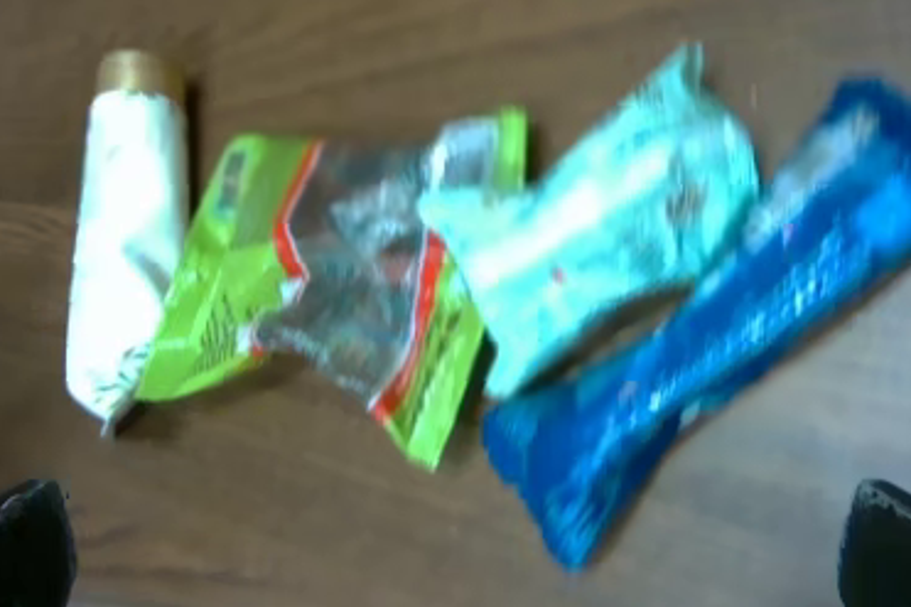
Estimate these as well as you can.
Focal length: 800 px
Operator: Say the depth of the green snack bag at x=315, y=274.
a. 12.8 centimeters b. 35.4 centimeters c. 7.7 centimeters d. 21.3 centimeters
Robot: b
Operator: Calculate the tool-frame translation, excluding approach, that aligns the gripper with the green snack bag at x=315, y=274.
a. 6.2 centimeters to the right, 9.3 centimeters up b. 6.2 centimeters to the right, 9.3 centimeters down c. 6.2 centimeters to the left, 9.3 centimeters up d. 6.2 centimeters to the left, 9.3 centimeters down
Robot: d
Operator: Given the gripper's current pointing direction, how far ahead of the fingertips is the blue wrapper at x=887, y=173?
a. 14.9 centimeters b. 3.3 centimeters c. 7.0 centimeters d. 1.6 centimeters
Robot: a
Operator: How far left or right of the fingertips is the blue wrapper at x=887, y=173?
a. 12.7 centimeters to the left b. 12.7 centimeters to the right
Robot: b
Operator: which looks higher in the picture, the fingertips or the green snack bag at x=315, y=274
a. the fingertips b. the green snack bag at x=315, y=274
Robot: b
